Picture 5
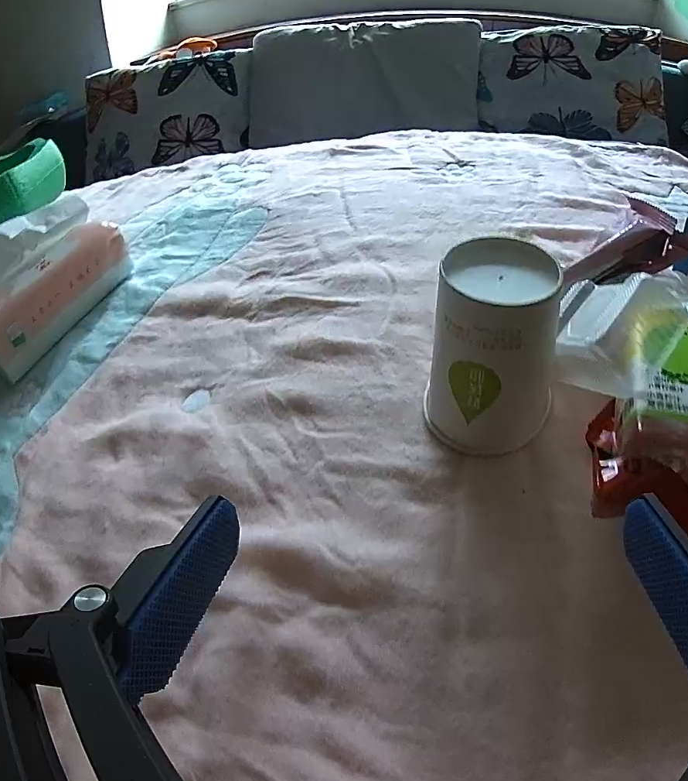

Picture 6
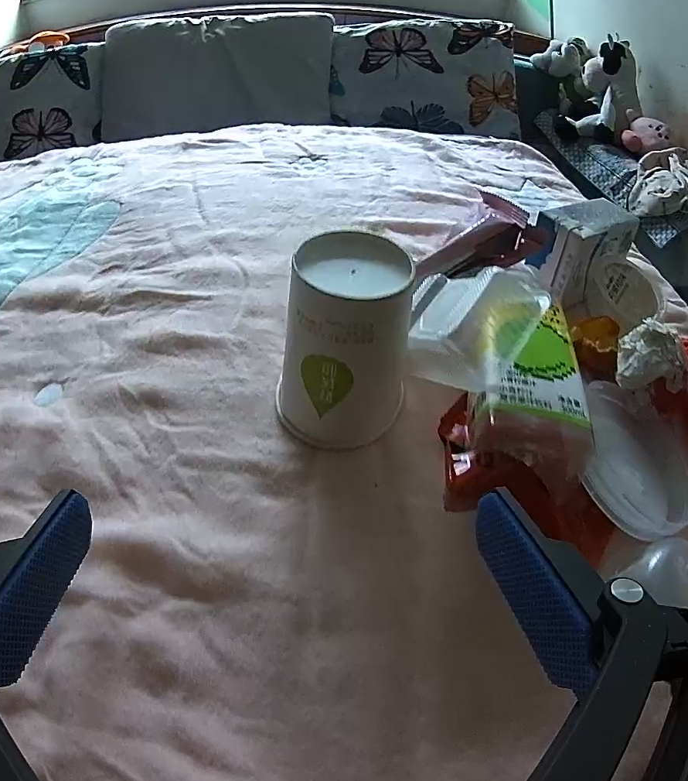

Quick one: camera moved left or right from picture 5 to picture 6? right
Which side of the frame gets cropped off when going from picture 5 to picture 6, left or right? left
